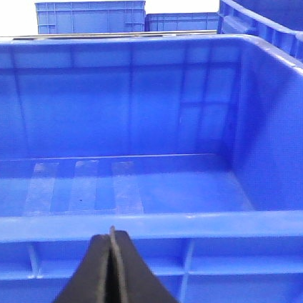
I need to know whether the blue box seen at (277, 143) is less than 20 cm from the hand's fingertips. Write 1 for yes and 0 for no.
0

